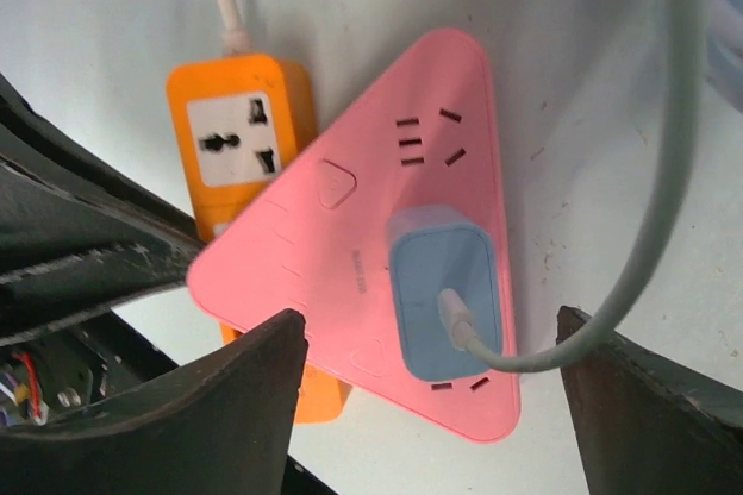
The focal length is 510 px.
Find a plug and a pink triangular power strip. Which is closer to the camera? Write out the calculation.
Plug: at (441, 245), depth ≈ 13.0 cm
Pink triangular power strip: at (405, 154), depth ≈ 16.7 cm
Compare the depths: 13.0 < 16.7
Closer: plug
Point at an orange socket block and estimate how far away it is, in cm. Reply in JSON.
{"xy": [241, 99], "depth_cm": 19.5}
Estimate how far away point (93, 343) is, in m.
0.338
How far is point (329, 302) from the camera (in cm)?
18.2
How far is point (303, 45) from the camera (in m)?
0.218
